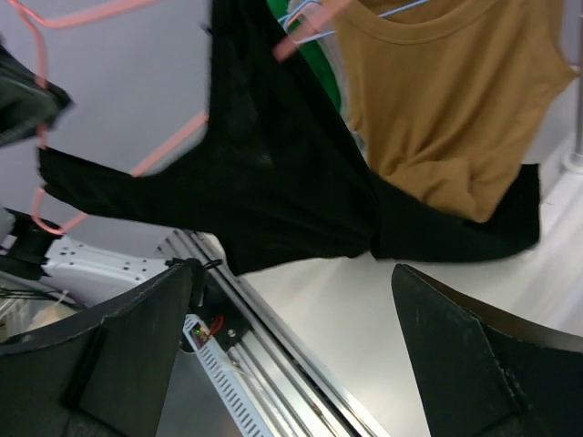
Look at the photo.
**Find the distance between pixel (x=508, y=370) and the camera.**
About 0.068 metres.

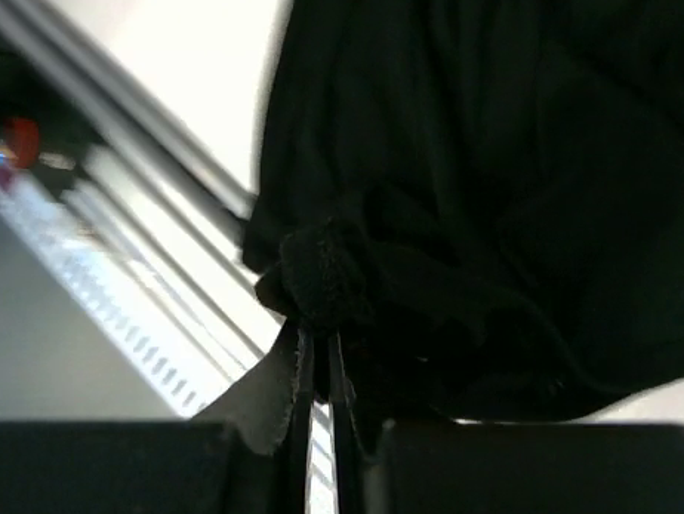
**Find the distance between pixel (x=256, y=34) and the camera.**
About 0.348 metres.

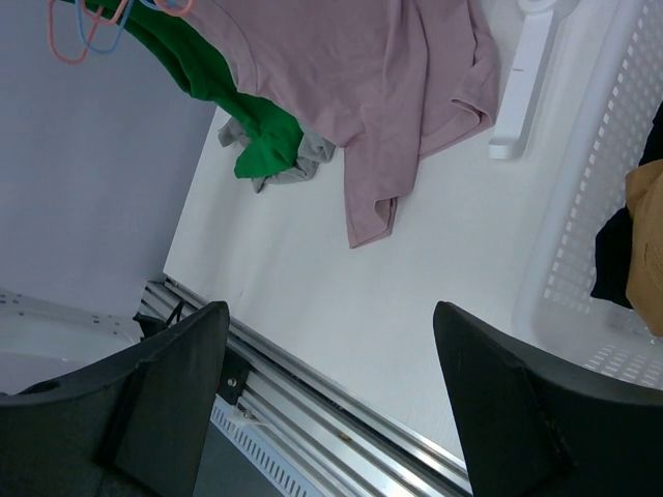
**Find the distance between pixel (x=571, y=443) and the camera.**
About 0.063 metres.

